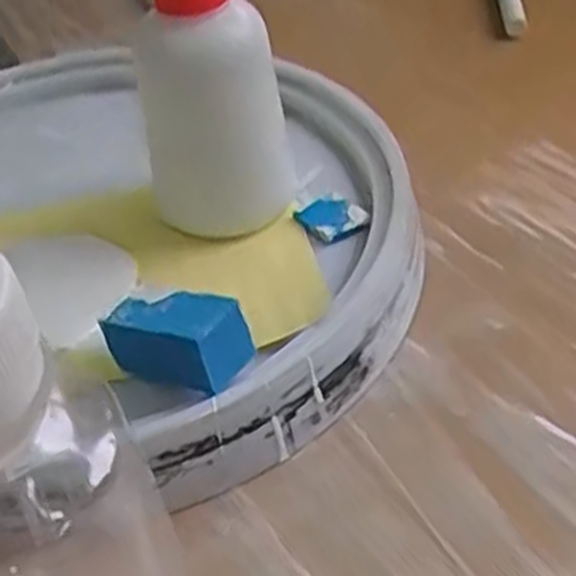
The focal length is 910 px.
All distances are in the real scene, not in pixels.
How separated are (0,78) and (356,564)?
13.49 inches

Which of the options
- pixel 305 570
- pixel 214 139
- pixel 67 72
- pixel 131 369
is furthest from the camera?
pixel 67 72

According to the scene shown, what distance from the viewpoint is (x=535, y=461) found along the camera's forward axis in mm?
322

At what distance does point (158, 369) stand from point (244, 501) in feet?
0.186

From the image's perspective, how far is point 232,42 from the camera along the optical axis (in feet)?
1.173

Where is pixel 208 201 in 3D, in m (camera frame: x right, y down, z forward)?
(-0.035, -0.037, 0.394)

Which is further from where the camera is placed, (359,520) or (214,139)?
(214,139)

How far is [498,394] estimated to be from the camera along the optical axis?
0.343 metres

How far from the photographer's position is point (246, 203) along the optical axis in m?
0.399

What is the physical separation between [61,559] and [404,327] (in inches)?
6.27

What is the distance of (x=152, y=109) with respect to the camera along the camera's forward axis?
371 mm

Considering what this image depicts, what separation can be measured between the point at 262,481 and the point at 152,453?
0.046 metres

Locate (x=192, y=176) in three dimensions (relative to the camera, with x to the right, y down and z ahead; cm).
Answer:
(-4.1, -4.8, 38.9)

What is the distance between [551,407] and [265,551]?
119 mm

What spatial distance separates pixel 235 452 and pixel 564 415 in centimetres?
12.2

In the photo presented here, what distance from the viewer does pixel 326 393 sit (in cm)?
33.4

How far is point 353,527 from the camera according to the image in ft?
1.011

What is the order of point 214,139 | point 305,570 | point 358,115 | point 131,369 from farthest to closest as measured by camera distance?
point 358,115, point 214,139, point 131,369, point 305,570

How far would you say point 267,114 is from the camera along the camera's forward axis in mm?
388

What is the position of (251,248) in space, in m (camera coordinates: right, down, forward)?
(-0.016, -0.018, 0.404)

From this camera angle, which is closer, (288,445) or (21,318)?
(21,318)

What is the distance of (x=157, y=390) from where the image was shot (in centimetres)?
33.1

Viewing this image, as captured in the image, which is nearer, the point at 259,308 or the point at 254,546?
the point at 254,546
